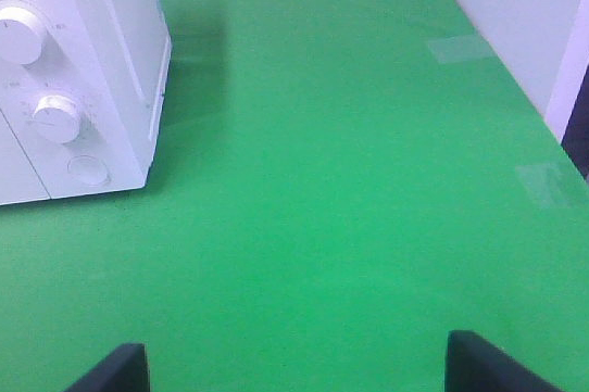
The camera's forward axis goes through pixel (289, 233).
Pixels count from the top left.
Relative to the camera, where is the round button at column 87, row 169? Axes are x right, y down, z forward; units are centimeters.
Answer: -18.7, -5.8, 50.5
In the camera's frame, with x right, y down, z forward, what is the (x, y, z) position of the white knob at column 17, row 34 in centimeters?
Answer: -19.4, -14.2, 39.2
